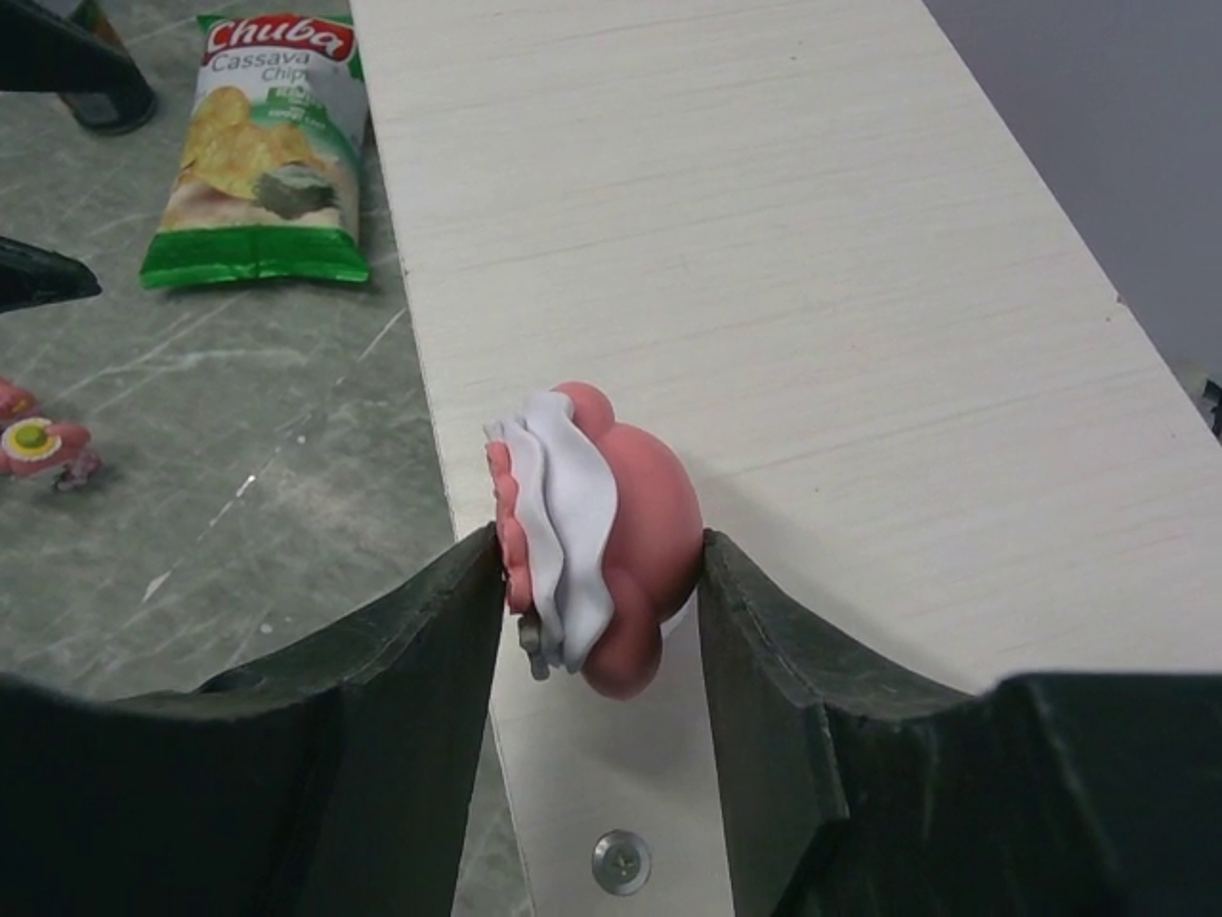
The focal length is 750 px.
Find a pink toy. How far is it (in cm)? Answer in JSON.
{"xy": [600, 526], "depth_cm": 12.7}
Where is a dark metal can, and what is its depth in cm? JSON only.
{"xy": [117, 109], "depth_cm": 67.3}
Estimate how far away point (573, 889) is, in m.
0.149
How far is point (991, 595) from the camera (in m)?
0.177
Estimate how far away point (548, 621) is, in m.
0.123
